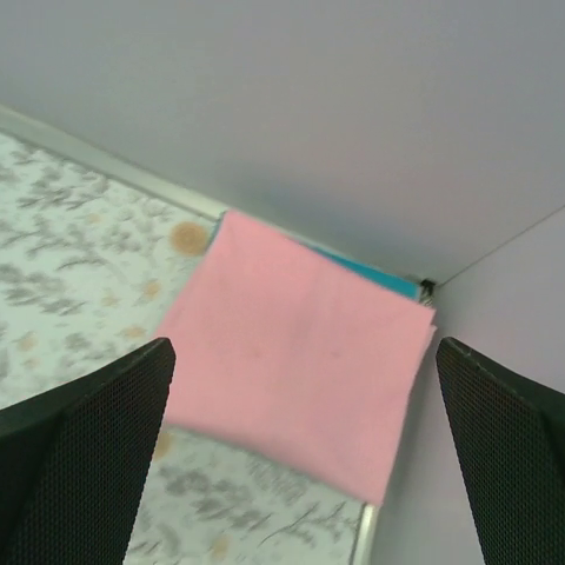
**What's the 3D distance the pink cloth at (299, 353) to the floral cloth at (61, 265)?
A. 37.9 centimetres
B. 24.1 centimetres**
B

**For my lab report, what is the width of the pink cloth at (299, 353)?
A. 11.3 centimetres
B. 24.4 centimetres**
B

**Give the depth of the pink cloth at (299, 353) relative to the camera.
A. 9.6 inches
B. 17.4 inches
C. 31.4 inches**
B

